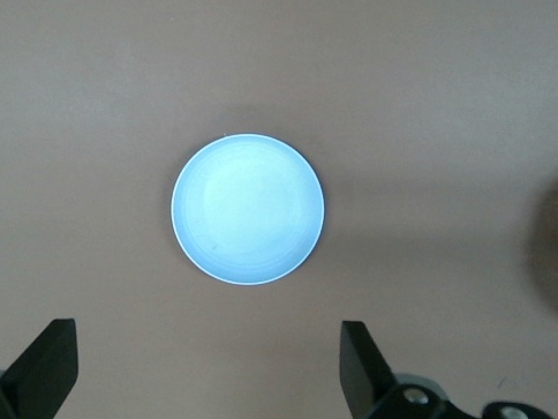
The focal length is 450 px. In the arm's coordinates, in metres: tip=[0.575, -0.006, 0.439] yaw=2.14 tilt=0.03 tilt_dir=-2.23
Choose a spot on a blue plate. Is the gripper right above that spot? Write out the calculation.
Blue plate: pixel (247, 201)
Where the gripper would land: (233, 206)
Gap right in the image ≈ 0.018 m
Gap up in the image ≈ 0.006 m
Image right, in the arm's axes = (cos(yaw), sin(yaw)) = (cos(2.14), sin(2.14)) = (-0.539, 0.842)
Image up, in the arm's axes = (-sin(yaw), cos(yaw)) = (-0.842, -0.539)
Move = gap right · image right + gap up · image up = 0.018 · (-0.539, 0.842) + 0.006 · (-0.842, -0.539) = (-0.015, 0.012) m
Goal = tip + move = (0.575, -0.006) + (-0.015, 0.012) = (0.560, 0.006) m
Distance to move = √((-0.015)² + 0.012²) = 0.019 m
Lined up (within 0.02 m)? 0.019 < 0.02, so yes
